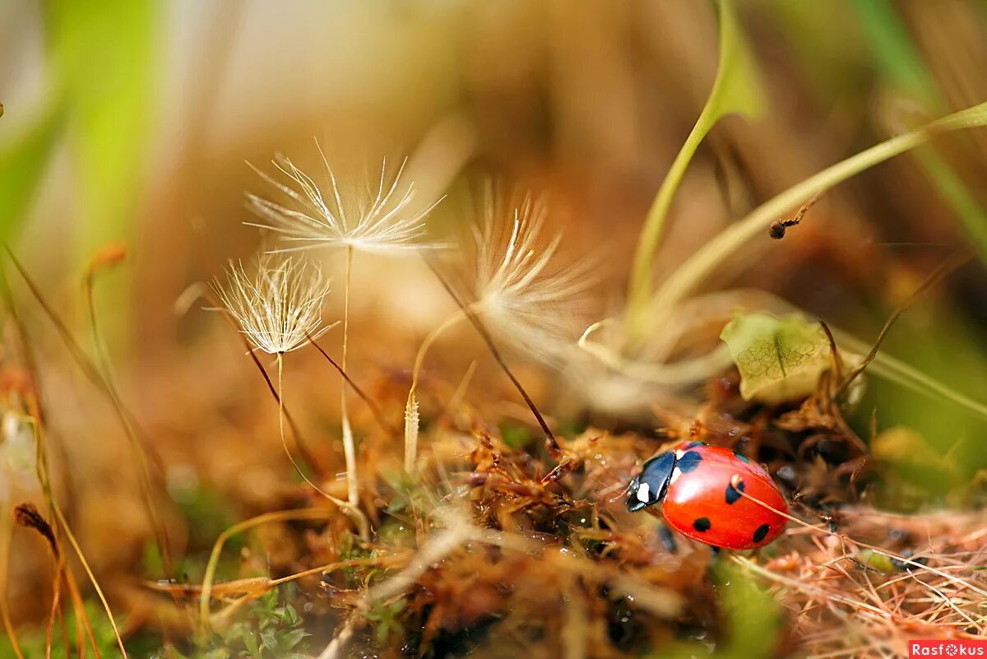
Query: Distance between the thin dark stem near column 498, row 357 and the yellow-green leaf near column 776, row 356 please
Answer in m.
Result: 0.015 m
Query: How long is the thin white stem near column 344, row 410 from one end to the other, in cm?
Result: 1.3 cm
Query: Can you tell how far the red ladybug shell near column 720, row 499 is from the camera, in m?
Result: 0.050 m
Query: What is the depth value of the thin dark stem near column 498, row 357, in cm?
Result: 5.2 cm
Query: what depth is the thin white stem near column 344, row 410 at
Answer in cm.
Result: 5.3 cm
